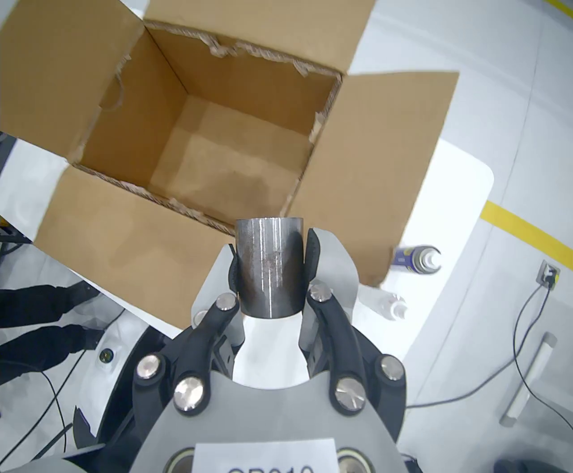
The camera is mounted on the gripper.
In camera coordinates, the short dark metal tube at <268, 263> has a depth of 0.10m.
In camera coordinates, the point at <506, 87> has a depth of 1.03m.
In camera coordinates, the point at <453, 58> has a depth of 1.05m.
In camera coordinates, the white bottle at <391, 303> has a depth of 0.29m.
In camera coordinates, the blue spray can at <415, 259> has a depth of 0.31m.
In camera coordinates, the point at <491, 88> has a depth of 1.03m.
